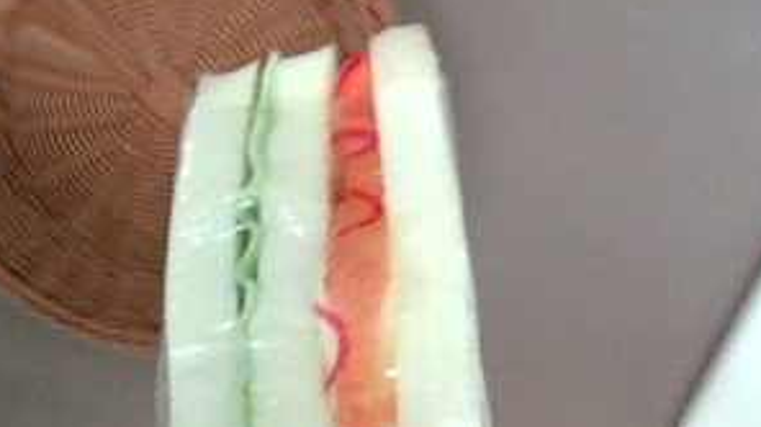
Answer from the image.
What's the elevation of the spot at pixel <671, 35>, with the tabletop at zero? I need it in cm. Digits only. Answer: 0.0
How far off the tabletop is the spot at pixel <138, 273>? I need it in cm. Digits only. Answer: 2.0
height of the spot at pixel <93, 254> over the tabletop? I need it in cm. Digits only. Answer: 1.9
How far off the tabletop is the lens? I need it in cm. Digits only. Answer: 60.9
